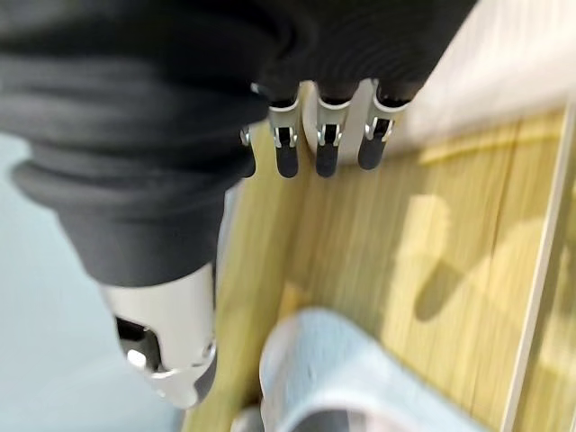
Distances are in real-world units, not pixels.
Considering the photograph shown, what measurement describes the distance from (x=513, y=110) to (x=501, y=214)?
0.066 m

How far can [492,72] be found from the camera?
0.549ft

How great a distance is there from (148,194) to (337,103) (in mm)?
112

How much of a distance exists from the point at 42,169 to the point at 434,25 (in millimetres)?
80

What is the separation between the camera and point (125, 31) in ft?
0.119

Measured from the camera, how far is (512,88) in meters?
0.162

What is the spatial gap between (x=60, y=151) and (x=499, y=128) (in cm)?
23.3

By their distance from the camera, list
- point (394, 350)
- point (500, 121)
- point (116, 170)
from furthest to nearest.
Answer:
point (394, 350) → point (500, 121) → point (116, 170)

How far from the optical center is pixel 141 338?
0.064 meters

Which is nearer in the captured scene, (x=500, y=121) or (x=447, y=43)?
(x=447, y=43)

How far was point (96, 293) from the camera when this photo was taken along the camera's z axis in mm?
240

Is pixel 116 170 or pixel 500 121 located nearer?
pixel 116 170

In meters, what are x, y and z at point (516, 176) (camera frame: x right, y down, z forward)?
(0.146, -0.032, 0.171)

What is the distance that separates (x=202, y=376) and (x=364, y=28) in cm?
9.4

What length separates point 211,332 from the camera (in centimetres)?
7.6

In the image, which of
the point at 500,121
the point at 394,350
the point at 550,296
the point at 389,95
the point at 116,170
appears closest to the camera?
the point at 116,170

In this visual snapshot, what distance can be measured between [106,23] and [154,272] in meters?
0.040

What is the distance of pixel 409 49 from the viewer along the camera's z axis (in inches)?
2.58

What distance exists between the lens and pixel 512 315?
159 mm

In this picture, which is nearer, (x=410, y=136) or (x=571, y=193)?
(x=571, y=193)

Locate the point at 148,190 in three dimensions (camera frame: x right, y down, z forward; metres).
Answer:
(-0.021, -0.007, 0.047)

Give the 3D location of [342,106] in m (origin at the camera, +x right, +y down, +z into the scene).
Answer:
(0.032, -0.059, 0.135)

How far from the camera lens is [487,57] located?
172 millimetres
